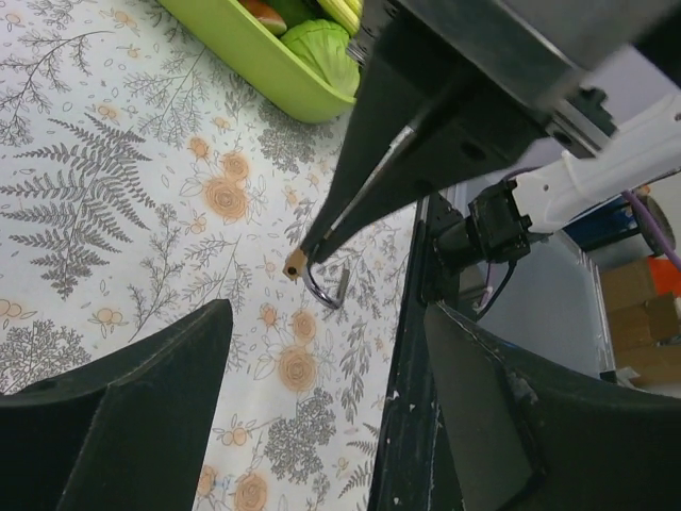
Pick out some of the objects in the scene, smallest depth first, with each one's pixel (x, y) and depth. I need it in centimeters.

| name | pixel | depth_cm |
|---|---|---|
| green plastic basket | [225, 27] | 40.9 |
| cardboard box | [655, 365] | 179.7 |
| cardboard box | [653, 320] | 184.1 |
| cardboard box | [632, 284] | 204.4 |

